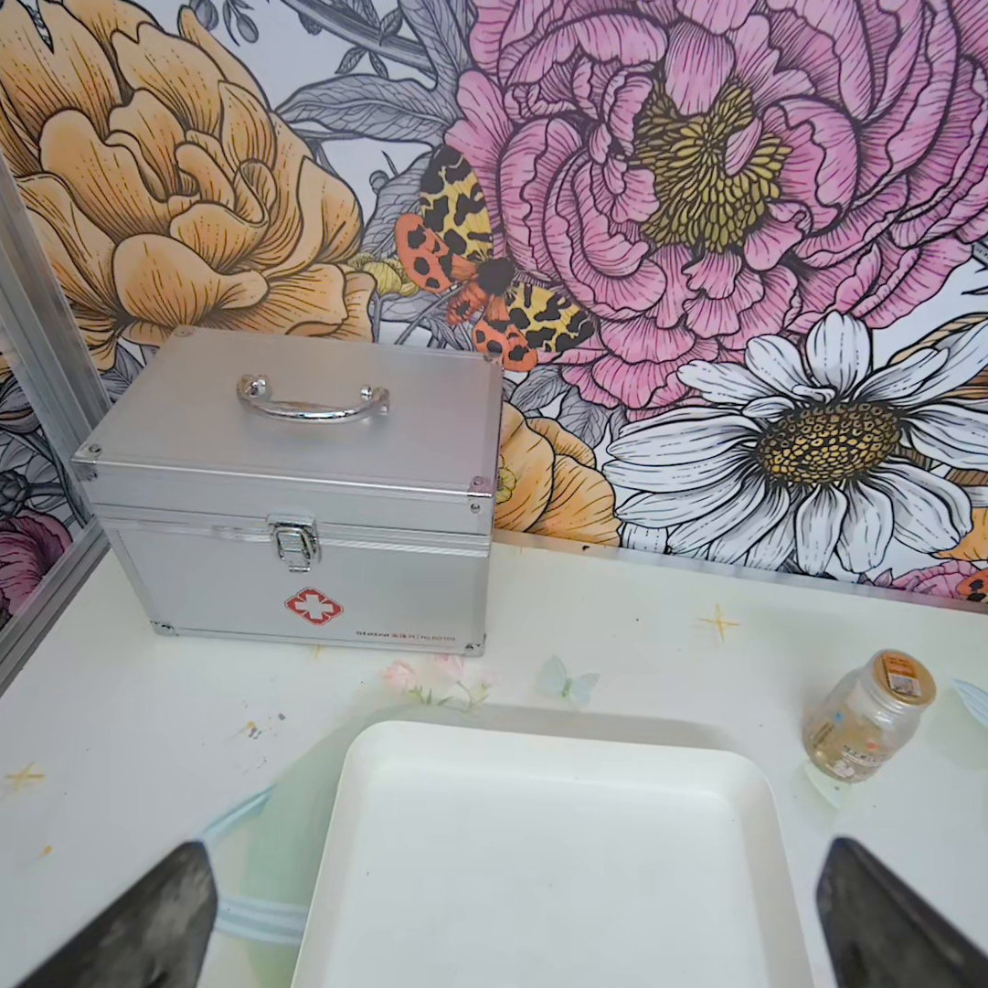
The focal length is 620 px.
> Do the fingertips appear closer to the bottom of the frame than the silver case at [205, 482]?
Yes.
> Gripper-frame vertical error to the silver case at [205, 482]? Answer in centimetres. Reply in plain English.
The up/down move of the end effector in its own frame that lines it up with the silver case at [205, 482] is 5.6 cm down.
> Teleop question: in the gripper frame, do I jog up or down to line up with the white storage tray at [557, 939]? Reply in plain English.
To aim directly at the white storage tray at [557, 939], the end effector must shift, in its own frame, down.
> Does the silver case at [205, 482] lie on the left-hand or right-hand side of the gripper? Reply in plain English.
To reach the silver case at [205, 482], the hand has to go left.
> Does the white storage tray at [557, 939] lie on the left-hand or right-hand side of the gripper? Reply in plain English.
To reach the white storage tray at [557, 939], the hand has to go right.
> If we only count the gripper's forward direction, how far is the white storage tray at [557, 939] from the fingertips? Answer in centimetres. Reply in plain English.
Along the tool axis, the white storage tray at [557, 939] sits beyond the tool tip by 15.9 cm.
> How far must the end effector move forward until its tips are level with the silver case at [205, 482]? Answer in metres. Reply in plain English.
The approach-axis offset between the TCP and the silver case at [205, 482] is 0.284 m.
